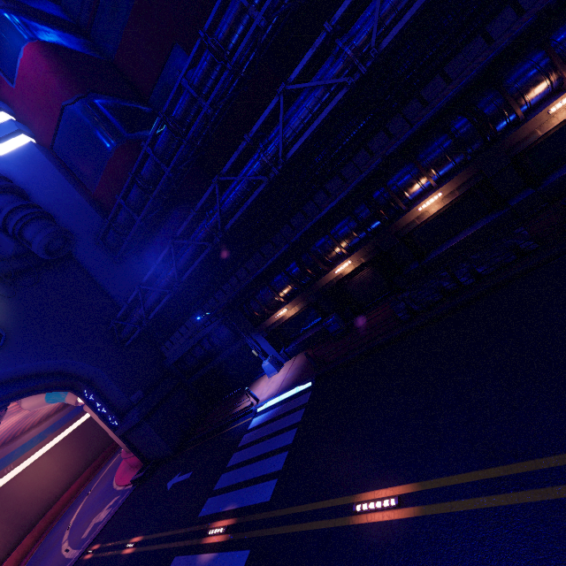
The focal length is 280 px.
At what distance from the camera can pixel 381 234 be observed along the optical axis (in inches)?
540

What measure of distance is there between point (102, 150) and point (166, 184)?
788 cm

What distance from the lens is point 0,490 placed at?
112 ft

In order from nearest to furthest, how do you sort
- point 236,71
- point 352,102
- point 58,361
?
point 352,102 < point 236,71 < point 58,361

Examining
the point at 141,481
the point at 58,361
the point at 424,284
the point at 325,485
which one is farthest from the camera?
the point at 141,481

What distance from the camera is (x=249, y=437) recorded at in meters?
14.0

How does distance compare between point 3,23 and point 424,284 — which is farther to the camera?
point 3,23

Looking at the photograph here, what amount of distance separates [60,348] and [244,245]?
51.0ft

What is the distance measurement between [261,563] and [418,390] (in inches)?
241

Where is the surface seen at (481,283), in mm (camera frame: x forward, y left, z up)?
(9977, -6999, -16)

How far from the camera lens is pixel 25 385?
64.8 feet

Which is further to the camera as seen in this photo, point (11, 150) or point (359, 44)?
point (11, 150)

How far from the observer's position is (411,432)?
717 centimetres

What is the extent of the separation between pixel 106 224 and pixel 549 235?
2714 cm

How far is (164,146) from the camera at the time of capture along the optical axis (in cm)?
1877

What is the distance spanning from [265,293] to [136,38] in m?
27.9

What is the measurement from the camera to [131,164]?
74.9ft

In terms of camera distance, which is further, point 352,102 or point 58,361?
point 58,361

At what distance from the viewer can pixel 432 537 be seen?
16.5 feet

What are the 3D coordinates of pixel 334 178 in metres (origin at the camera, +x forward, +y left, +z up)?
(13.62, -2.49, 5.04)

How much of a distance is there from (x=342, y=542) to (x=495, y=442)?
3847 mm

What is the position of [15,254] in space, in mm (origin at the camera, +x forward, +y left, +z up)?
(20875, 19733, 2120)

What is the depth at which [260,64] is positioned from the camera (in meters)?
23.5
